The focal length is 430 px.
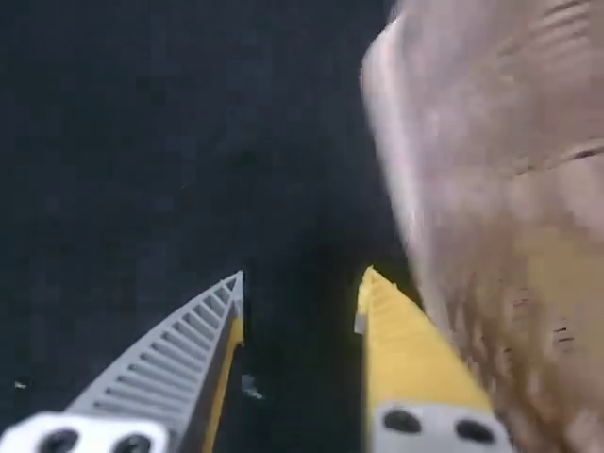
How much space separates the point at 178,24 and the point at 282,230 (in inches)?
3.75

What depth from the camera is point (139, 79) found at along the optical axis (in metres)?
0.175

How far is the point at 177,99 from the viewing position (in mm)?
176

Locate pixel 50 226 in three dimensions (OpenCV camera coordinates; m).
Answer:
(-0.093, 0.002, 0.167)

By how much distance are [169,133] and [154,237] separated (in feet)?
0.140

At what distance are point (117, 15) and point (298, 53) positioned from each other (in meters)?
0.075

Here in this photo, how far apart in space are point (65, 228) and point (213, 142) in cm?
6.7

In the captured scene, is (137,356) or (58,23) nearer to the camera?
(137,356)

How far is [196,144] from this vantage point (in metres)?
0.176

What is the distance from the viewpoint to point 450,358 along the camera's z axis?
9.6 cm

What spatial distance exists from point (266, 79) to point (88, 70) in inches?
2.81

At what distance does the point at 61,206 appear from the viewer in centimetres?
16.8

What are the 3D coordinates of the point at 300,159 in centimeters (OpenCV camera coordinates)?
(0.4, -2.6, 18.1)

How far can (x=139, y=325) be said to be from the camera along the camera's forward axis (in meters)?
0.160

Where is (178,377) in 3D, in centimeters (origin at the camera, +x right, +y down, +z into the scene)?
(-2.3, 3.3, 8.9)

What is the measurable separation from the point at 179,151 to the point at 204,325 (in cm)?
9.0

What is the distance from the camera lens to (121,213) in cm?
17.0

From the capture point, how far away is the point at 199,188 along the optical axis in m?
0.175

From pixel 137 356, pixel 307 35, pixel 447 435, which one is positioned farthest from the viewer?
pixel 307 35

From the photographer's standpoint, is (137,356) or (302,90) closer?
(137,356)

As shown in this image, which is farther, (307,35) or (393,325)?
(307,35)

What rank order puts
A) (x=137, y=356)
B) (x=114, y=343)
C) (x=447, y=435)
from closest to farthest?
(x=447, y=435) → (x=137, y=356) → (x=114, y=343)

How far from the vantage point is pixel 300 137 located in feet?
0.595
